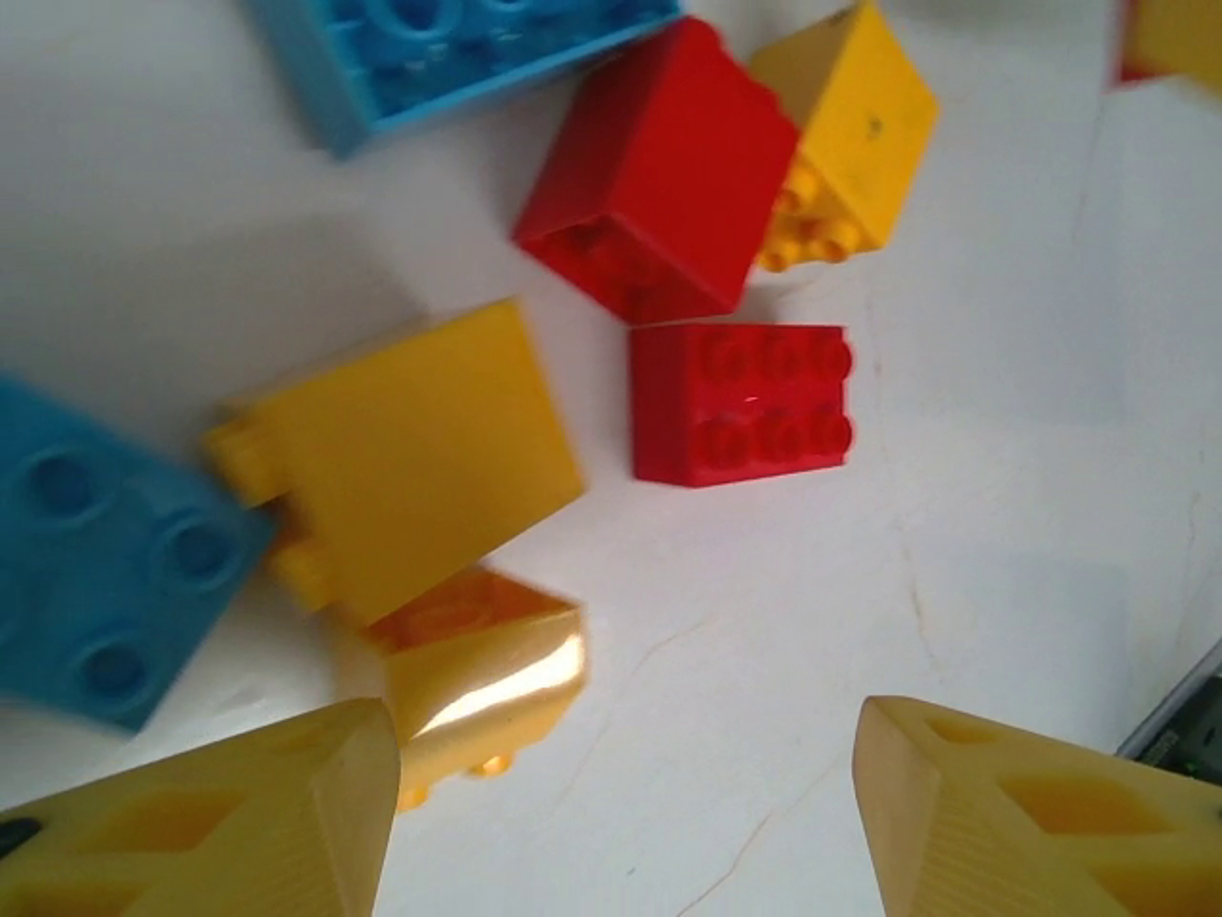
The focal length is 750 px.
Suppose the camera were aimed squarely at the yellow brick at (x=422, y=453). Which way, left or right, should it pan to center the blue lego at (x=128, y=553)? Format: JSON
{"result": "left"}
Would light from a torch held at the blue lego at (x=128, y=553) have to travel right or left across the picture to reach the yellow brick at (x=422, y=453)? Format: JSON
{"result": "right"}
